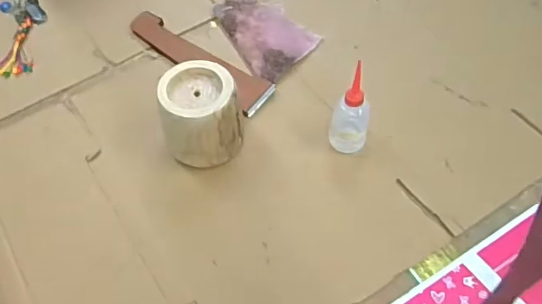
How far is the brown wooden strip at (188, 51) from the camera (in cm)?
96.8
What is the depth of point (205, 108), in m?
0.763
